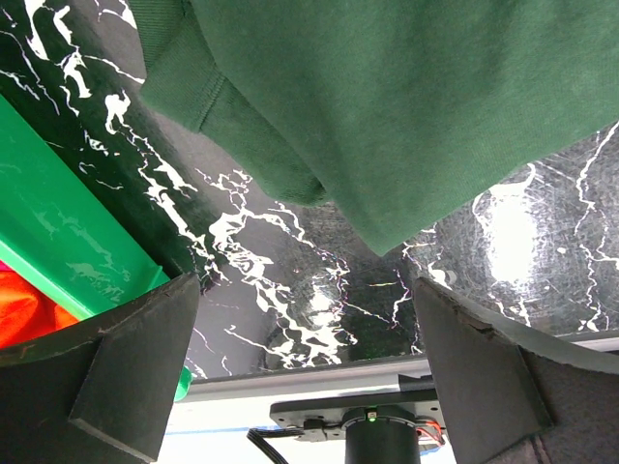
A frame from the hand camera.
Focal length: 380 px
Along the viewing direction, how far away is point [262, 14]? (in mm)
Approx. 111 mm
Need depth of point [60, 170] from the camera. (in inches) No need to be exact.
Approx. 7 in
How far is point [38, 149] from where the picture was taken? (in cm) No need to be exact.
Approx. 17 cm
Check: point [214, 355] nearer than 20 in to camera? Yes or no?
Yes
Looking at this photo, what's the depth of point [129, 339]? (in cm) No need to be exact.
Approx. 9 cm
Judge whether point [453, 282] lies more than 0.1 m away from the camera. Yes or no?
Yes
